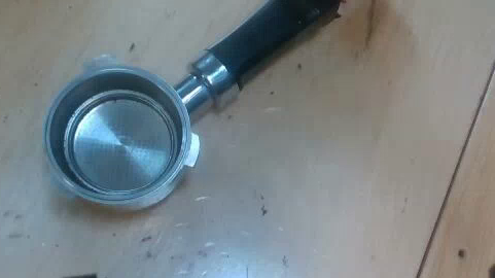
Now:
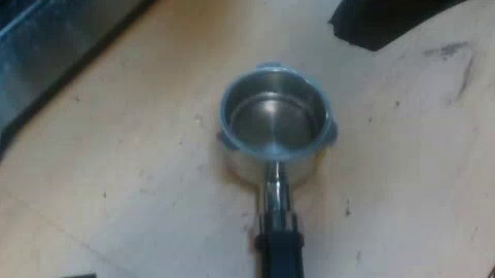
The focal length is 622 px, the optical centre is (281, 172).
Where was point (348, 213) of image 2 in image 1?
[264, 212]
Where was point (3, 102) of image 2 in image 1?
out of view
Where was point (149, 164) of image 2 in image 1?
[12, 198]
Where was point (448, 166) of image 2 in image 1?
[366, 132]
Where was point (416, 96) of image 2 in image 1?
[318, 53]
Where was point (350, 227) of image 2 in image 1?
[269, 226]
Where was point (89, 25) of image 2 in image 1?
out of view
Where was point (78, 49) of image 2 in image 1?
out of view
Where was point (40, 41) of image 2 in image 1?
out of view
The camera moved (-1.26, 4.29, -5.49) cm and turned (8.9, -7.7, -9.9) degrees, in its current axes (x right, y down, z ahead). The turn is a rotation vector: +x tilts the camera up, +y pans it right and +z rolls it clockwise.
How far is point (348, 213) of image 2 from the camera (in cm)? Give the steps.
Same point in image 1: (264, 212)
Lens distortion: small
Without the rotation = (264, 212) rotated by (-8.9, 7.7, 9.9) degrees = (333, 315)
Disparity in y = 315 - 213 = 102 px
Pixels from centre = 315 - 172 = 143 px
Depth = (focal length · move down - pixels from centre · move ahead) / disparity = (622 · 4.29 - 143 · (-5.49)) / 102 = (2668.38 - (-785.07)) / 102 = 3453.45 / 102 = 33.9 cm
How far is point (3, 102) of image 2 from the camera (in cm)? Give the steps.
Same point in image 1: out of view, so can't triangulate
Estimated depth ≈ 30.8 cm
